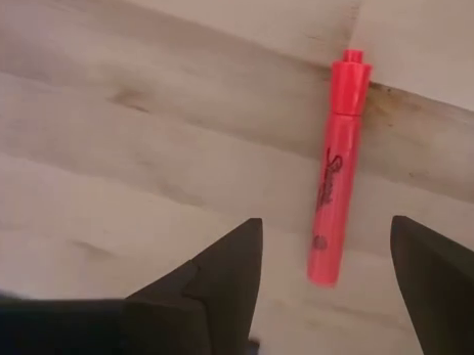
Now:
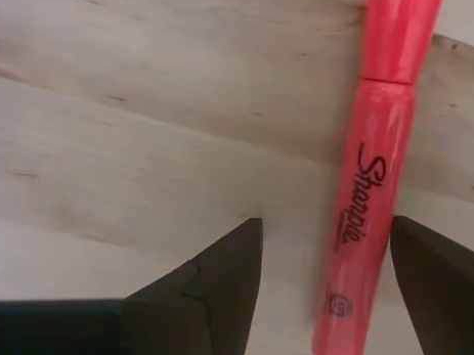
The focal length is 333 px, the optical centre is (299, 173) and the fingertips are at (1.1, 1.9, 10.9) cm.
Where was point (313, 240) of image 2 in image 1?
[302, 202]
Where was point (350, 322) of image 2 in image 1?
[327, 253]
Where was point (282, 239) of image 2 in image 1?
[283, 201]
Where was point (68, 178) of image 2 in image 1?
[165, 162]
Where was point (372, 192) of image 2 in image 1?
[334, 175]
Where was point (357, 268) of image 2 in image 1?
[330, 219]
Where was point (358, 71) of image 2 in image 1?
[329, 105]
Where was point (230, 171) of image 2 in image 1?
[252, 159]
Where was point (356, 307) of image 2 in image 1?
[330, 243]
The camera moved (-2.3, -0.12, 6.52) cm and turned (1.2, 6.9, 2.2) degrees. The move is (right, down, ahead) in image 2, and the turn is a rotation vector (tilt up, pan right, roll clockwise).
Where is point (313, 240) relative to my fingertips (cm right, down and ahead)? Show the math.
In image 1: (302, 202)
Lens distortion: small
Corrected for the turn = (302, 202) rotated by (-1.2, -6.9, -2.2) degrees = (263, 210)
Shift in x = 263 − 313 = -50 px
Pixels from centre = 263 − 299 = -36 px
Depth = (focal length × move right − pixels from centre × move ahead) / shift = (333 × (-2.3) − (-36) × 6.52) / (-50) = (-765.9 − (-234.72)) / (-50) = -531.18 / (-50) = 10.6 cm
Right of the camera = (x − centre x) × depth / focal length = (313 − 299) × 10.6 / 333 = 0.4 cm
Down from the camera = (y − centre y) × depth / focal length = (240 − 173) × 10.6 / 333 = 2.1 cm
Offset = (right, down, depth) − fingertips = (0.4, 2.1, 10.6) − (1.1, 1.9, 10.9) = (-0.7, 0.2, -0.3) cm
Would closing now pinch that exact spot? yes
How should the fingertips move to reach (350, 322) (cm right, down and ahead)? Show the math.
In image 1: (327, 253)
Lens distortion: small
Corrected for the turn = (327, 253) rotated by (-1.2, -6.9, -2.2) degrees = (290, 260)
Shift in y = 260 − 322 = -62 px
Pixels from centre = 260 − 173 = 87 px
Depth = (focal length × move down − pixels from centre × move ahead) / shift = (333 × (-0.12) − 87 × 6.52) / (-62) = (-39.96 − 567.24) / (-62) = -607.2 / (-62) = 9.8 cm
Right of the camera = (x − centre x) × depth / focal length = (350 − 299) × 9.8 / 333 = 1.5 cm
Down from the camera = (y − centre y) × depth / focal length = (322 − 173) × 9.8 / 333 = 4.4 cm
Offset = (right, down, depth) − fingertips = (1.5, 4.4, 9.8) − (1.1, 1.9, 10.9) = (0.4, 2.5, -1.1) cm
Would closing now pinch that exact spot? no
